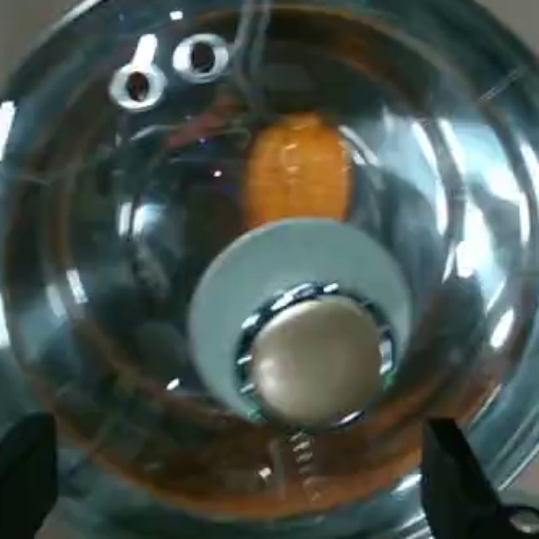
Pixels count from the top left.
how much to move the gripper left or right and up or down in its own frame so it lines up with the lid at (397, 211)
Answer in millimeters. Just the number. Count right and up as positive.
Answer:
(61, 39)
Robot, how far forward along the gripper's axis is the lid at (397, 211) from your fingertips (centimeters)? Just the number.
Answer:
14.0
